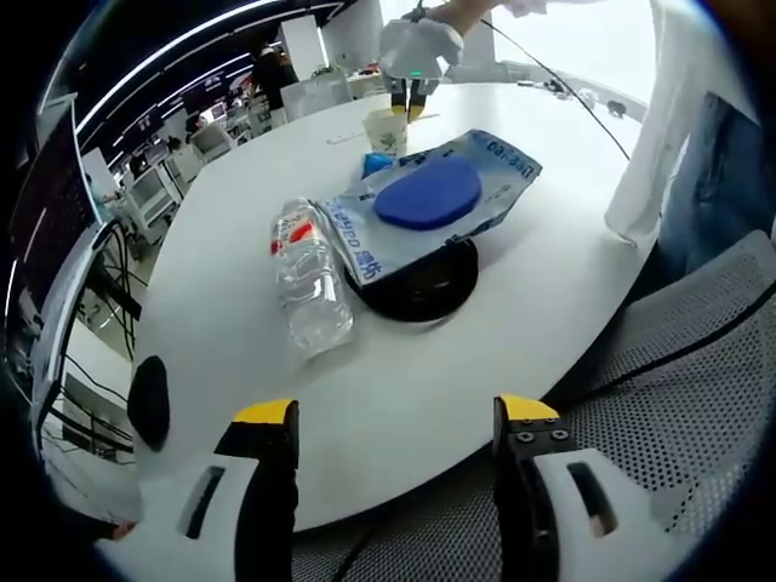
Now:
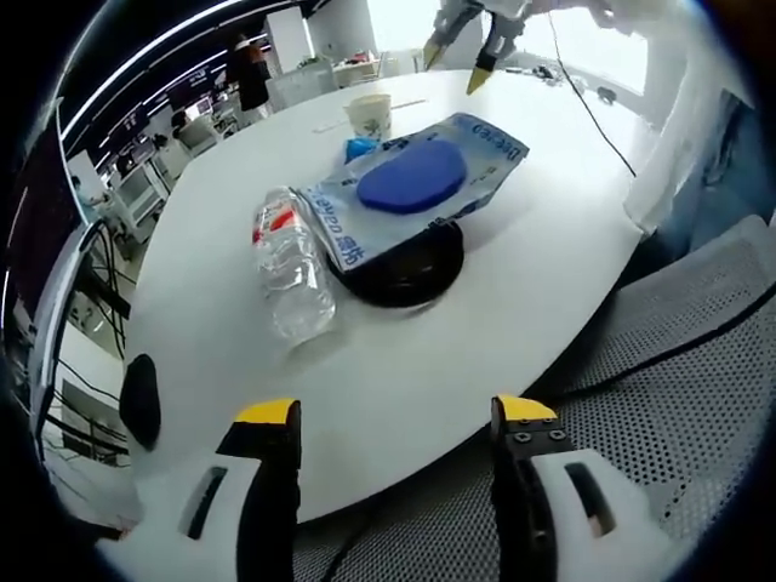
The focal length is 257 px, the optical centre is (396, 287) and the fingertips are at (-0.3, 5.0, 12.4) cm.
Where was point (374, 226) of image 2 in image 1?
[391, 242]
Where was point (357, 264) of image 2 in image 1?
[374, 279]
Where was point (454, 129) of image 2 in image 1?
[469, 146]
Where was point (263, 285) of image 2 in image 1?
[281, 295]
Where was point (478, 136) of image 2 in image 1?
[493, 153]
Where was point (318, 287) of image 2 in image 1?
[336, 300]
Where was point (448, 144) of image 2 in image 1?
[463, 162]
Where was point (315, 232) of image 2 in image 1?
[334, 245]
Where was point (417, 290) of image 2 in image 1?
[431, 305]
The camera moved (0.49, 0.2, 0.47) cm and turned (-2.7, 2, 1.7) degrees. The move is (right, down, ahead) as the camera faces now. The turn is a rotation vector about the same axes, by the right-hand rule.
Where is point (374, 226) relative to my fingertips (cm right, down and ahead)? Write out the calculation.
Match in image 1: (391, 242)
Lens distortion: small
Without the rotation = (391, 242) rotated by (2.7, -2, -1.7) degrees = (380, 230)
Disparity in x = 380 - 374 = 6 px, too small to triangulate
Depth by eye ≈ 20.3 cm
Right of the camera = (x - centre x) · depth / focal length = (374 - 396) · 20.3 / 257 = -1.7 cm
Down from the camera = (y - centre y) · depth / focal length = (226 - 287) · 20.3 / 257 = -4.8 cm
From the fingertips = (right, down, depth) - fingertips = (-1.7, -4.8, 20.3) - (-0.3, 5.0, 12.4) = (-1.4, -9.8, 7.9) cm
Would the fingertips close on that exact spot? no
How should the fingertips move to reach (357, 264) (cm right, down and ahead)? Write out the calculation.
Match in image 1: (374, 279)
Lens distortion: small
Without the rotation = (374, 279) rotated by (2.7, -2, -1.7) degrees = (364, 268)
Disparity in x = 364 - 357 = 7 px, too small to triangulate
Depth by eye ≈ 18.6 cm
Right of the camera = (x - centre x) · depth / focal length = (357 - 396) · 18.6 / 257 = -2.8 cm
Down from the camera = (y - centre y) · depth / focal length = (264 - 287) · 18.6 / 257 = -1.7 cm
From the fingertips = (right, down, depth) - fingertips = (-2.8, -1.7, 18.6) - (-0.3, 5.0, 12.4) = (-2.5, -6.7, 6.2) cm
Would the fingertips close on that exact spot? no
